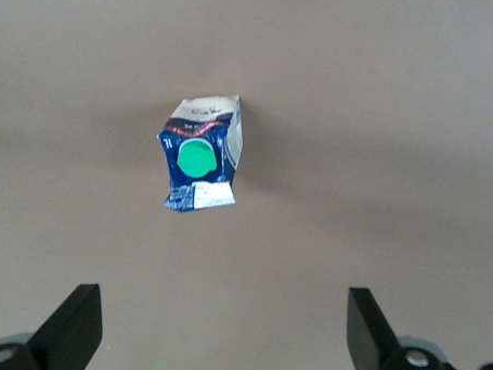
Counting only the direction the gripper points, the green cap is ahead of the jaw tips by twenty-two centimetres.
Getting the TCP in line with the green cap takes four centimetres left and two centimetres up.
